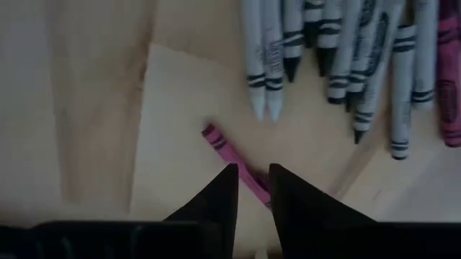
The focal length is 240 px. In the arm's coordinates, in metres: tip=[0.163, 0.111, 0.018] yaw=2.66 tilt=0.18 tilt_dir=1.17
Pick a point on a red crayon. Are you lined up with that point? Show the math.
Red crayon: pixel (449, 43)
Going straight down, the gripper lands at: (250, 132)
Error right in the image ≈ 0.089 m
Error up in the image ≈ 0.051 m
Image right, in the arm's axes = (cos(yaw), sin(yaw)) = (cos(2.66), sin(2.66)) = (-0.886, 0.463)
Image up, in the arm's axes = (-sin(yaw), cos(yaw)) = (-0.463, -0.886)
Move = error right × image right + error up × image up = 0.089 × (-0.886, 0.463) + 0.051 × (-0.463, -0.886) = (-0.102, -0.004) m
Goal = tip + move = (0.163, 0.111) + (-0.102, -0.004) = (0.061, 0.107) m
Distance to move = √((-0.102)² + (-0.004)²) = 0.102 m
Lined up (within 0.02 m)? 0.102 ≥ 0.02, so no
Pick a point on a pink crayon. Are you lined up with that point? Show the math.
Pink crayon: pixel (213, 136)
Going straight down, the gripper lands at: (250, 132)
Error right in the image ≈ -0.021 m
Error up in the image ≈ 0.000 m
Image right, in the arm's axes = (cos(yaw), sin(yaw)) = (cos(2.66), sin(2.66)) = (-0.886, 0.463)
Image up, in the arm's axes = (-sin(yaw), cos(yaw)) = (-0.463, -0.886)
Move = error right × image right + error up × image up = -0.021 × (-0.886, 0.463) + 0.000 × (-0.463, -0.886) = (0.019, -0.010) m
Goal = tip + move = (0.163, 0.111) + (0.019, -0.010) = (0.182, 0.101) m
Distance to move = √(0.019² + (-0.010)²) = 0.021 m
Lined up (within 0.02 m)? 0.021 ≥ 0.02, so no
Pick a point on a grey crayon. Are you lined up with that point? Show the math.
Grey crayon: pixel (390, 19)
Going straight down, the gripper lands at: (250, 132)
Error right in the image ≈ 0.058 m
Error up in the image ≈ 0.062 m
Image right, in the arm's axes = (cos(yaw), sin(yaw)) = (cos(2.66), sin(2.66)) = (-0.886, 0.463)
Image up, in the arm's axes = (-sin(yaw), cos(yaw)) = (-0.463, -0.886)
Move = error right × image right + error up × image up = 0.058 × (-0.886, 0.463) + 0.062 × (-0.463, -0.886) = (-0.080, -0.028) m
Goal = tip + move = (0.163, 0.111) + (-0.080, -0.028) = (0.083, 0.083) m
Distance to move = √((-0.080)² + (-0.028)²) = 0.085 m
Lined up (within 0.02 m)? 0.085 ≥ 0.02, so no
